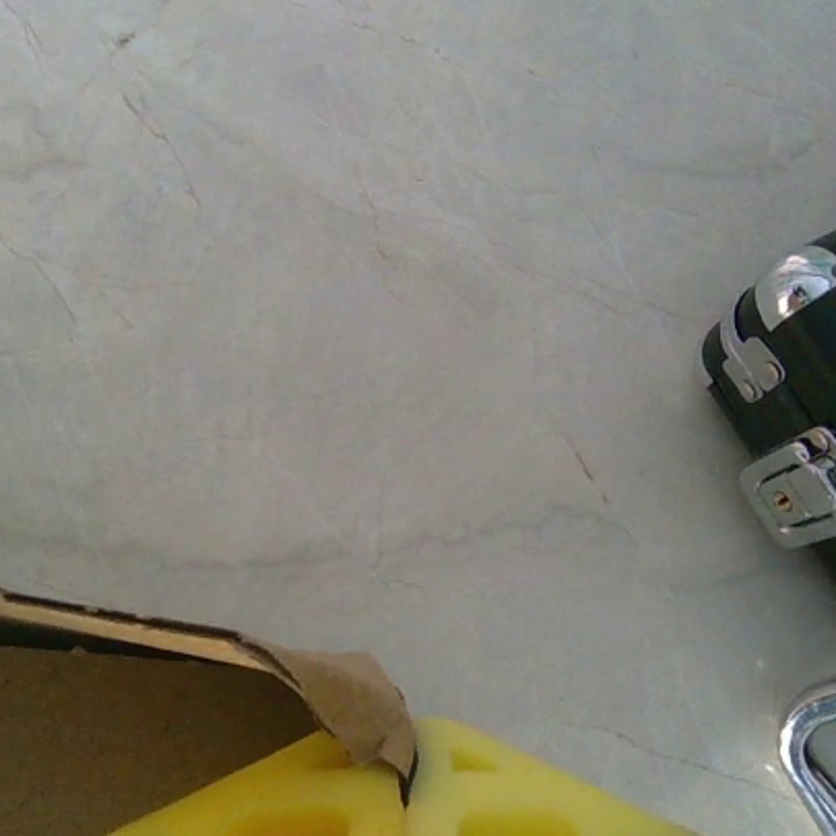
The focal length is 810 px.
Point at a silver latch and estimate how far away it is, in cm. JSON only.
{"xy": [804, 488], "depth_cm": 20.0}
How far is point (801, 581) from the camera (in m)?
0.23
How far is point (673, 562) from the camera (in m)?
0.23
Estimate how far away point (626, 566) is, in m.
0.23
